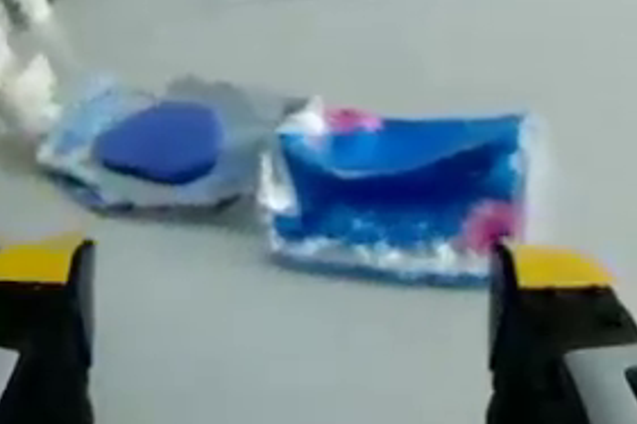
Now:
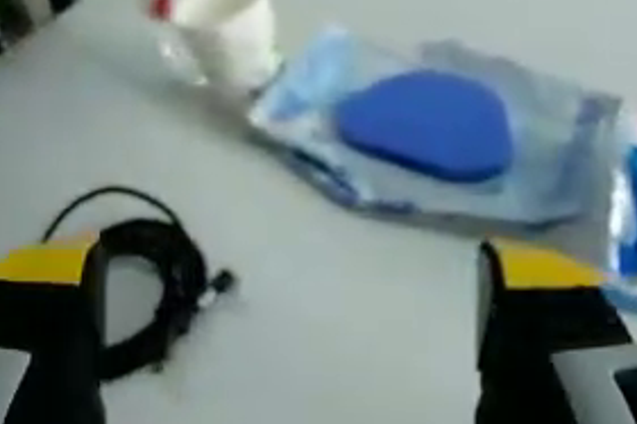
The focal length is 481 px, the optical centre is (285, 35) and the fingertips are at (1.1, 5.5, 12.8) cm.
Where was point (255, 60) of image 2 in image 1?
[37, 110]
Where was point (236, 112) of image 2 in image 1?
[30, 152]
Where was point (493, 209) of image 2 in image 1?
[188, 199]
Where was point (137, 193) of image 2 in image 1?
out of view
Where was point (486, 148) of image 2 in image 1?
[194, 154]
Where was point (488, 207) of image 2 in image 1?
[185, 198]
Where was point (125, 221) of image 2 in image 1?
out of view
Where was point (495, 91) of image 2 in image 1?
[212, 110]
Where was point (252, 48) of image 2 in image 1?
[34, 102]
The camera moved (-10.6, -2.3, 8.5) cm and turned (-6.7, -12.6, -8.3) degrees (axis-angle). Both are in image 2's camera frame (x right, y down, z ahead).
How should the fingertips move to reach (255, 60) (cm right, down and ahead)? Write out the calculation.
In image 1: (37, 110)
Lens distortion: too large to triangulate
Estimated depth ≈ 31.3 cm
Right of the camera = (x - centre x) · depth / focal length = (255 - 285) · 31.3 / 481 = -2.0 cm
Down from the camera = (y - centre y) · depth / focal length = (60 - 35) · 31.3 / 481 = 1.6 cm
Offset = (right, down, depth) - fingertips = (-2.0, 1.6, 31.3) - (1.1, 5.5, 12.8) = (-3.1, -3.9, 18.5) cm
Between the fingers? no
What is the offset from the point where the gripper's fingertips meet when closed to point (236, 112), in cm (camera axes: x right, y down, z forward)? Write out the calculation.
In image 1: (30, 152)
Lens distortion: too large to triangulate
Estimated depth ≈ 34.3 cm
Right of the camera = (x - centre x) · depth / focal length = (236 - 285) · 34.3 / 481 = -3.5 cm
Down from the camera = (y - centre y) · depth / focal length = (112 - 35) · 34.3 / 481 = 5.5 cm
Offset = (right, down, depth) - fingertips = (-3.5, 5.5, 34.3) - (1.1, 5.5, 12.8) = (-4.6, 0.0, 21.5) cm
Between the fingers? no
